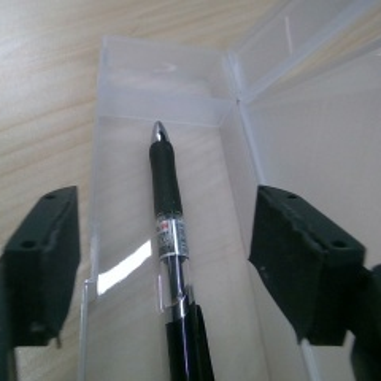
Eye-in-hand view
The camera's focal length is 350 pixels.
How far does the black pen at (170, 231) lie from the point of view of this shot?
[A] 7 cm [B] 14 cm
B
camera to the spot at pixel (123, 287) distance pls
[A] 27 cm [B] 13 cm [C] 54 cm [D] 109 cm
B
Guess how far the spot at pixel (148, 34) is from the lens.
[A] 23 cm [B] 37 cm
A
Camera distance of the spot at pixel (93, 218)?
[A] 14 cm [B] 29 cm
A
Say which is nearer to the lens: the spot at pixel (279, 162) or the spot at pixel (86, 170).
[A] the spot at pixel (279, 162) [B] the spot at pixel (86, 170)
B
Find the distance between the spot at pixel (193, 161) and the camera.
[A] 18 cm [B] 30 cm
A
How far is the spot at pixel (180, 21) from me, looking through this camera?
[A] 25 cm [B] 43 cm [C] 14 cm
A
